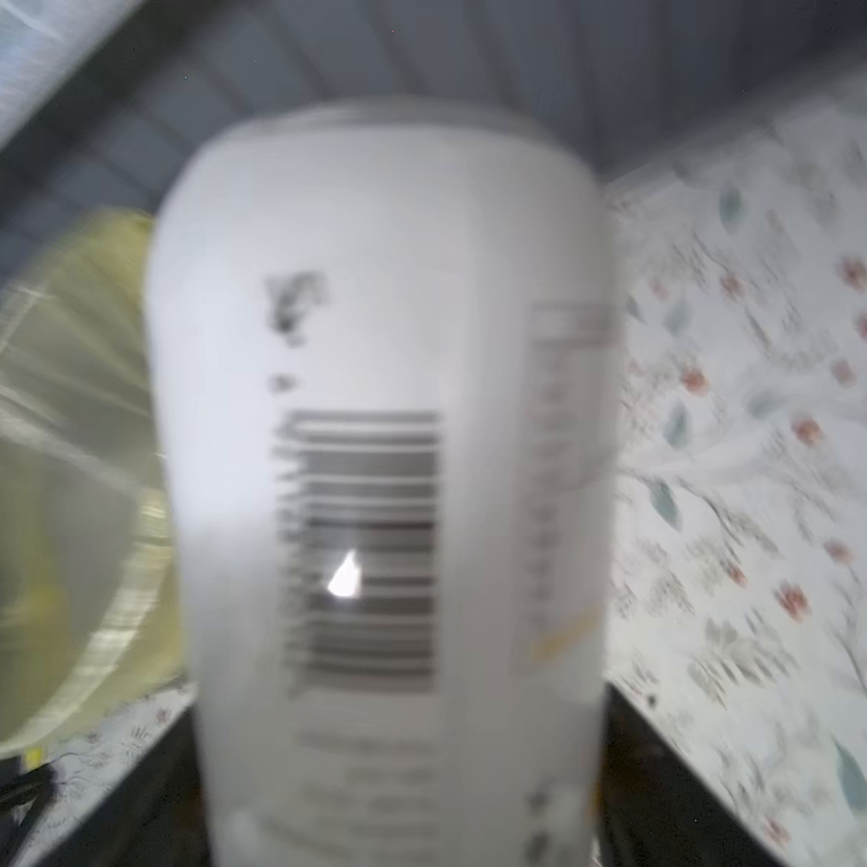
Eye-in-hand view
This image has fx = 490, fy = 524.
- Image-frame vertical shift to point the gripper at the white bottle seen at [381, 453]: up
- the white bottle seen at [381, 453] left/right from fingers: left by 0.4 centimeters
